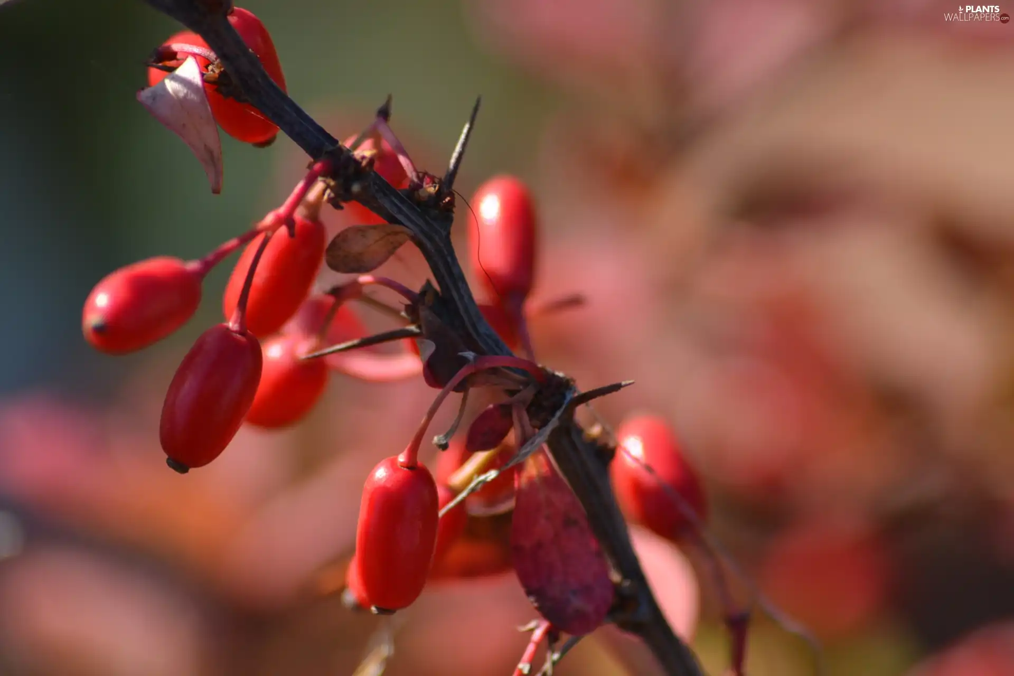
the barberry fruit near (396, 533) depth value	7 cm
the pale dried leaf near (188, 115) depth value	7 cm
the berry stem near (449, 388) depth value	7 cm
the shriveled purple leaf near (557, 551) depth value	8 cm
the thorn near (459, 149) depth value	8 cm
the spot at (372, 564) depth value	7 cm
